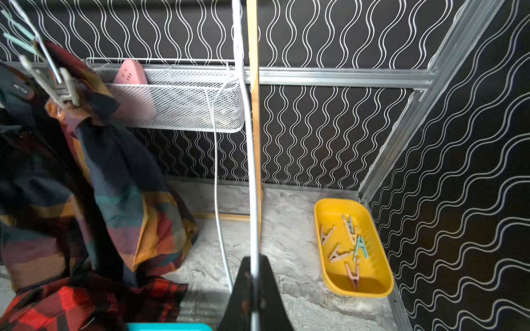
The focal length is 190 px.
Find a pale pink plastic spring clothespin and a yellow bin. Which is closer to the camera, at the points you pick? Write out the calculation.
Pale pink plastic spring clothespin: at (324, 237), depth ≈ 57.0 cm
Yellow bin: at (376, 278), depth ≈ 8.1 cm
Comparison: 8.1 < 57.0
Answer: yellow bin
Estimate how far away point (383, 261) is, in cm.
47.2
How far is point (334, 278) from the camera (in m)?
0.501
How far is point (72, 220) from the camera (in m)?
0.378
